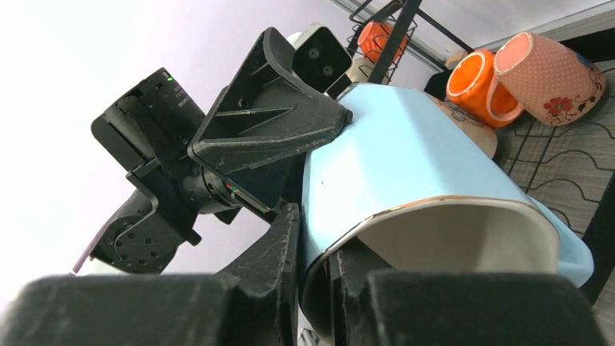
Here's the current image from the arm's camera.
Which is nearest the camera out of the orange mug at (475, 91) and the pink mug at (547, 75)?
the pink mug

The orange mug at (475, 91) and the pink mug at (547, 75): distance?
9.7 cm

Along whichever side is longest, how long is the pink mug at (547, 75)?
12.0 cm

